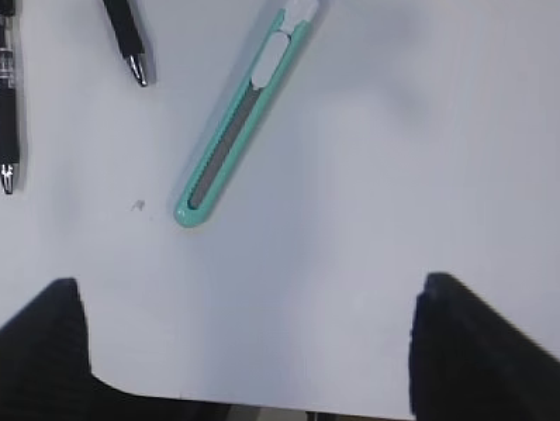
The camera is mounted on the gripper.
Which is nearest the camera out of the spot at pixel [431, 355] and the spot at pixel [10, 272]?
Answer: The spot at pixel [431, 355]
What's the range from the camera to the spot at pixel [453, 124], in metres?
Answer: 0.330 m
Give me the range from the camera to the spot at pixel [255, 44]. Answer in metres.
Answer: 0.334 m
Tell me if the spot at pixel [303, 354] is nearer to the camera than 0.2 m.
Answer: No
